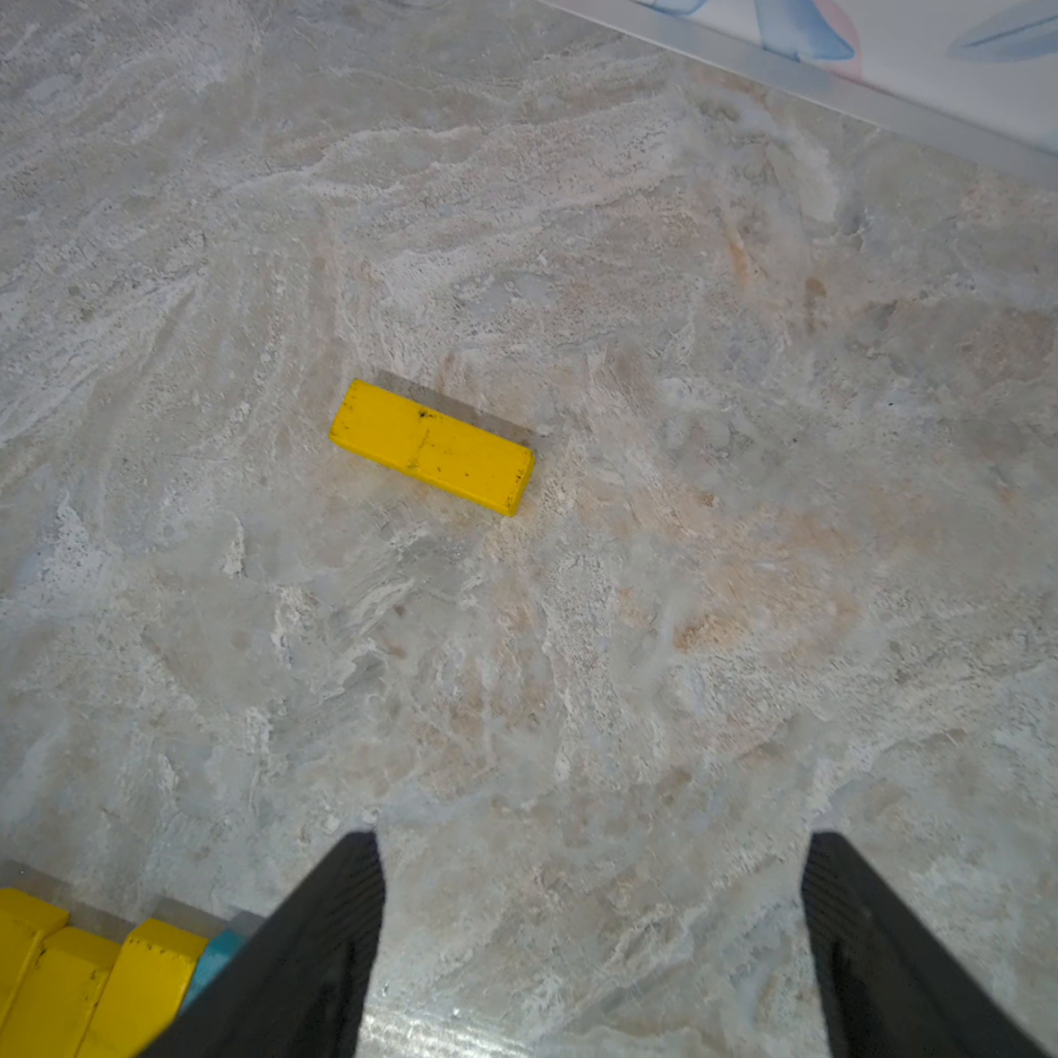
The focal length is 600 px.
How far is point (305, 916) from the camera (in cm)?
7.6
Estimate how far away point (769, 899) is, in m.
0.266
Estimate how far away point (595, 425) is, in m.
0.300
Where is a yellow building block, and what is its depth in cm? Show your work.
Pixel: (48, 1019)
Endpoints: (21, 986), (92, 1015)
Size in pixels = √((92 - 21)² + (1015 - 986)²) = 77 px
Physical size ≈ 3.0 cm
Depth = focal length × physical size / size in pixels = 600 × 3.0 / 77 = 23.4 cm
